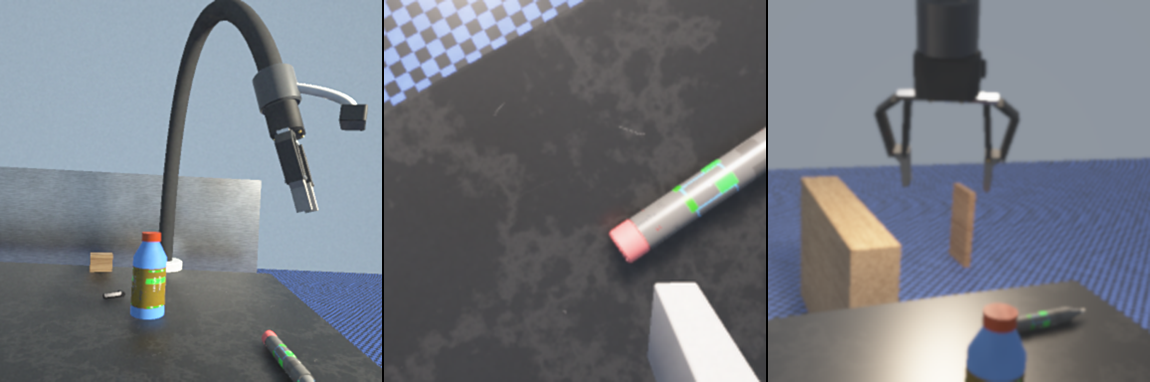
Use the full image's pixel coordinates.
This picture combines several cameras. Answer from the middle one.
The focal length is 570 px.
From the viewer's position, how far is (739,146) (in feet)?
1.01

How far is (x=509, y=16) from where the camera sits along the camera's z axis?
3.604 ft

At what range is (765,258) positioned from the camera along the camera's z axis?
0.33 meters

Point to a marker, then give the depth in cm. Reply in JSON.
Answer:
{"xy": [714, 183], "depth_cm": 29.9}

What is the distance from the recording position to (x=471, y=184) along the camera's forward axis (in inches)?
11.62

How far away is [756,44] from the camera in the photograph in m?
0.31

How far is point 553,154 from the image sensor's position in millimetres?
300

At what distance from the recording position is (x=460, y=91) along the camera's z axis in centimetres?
28.5
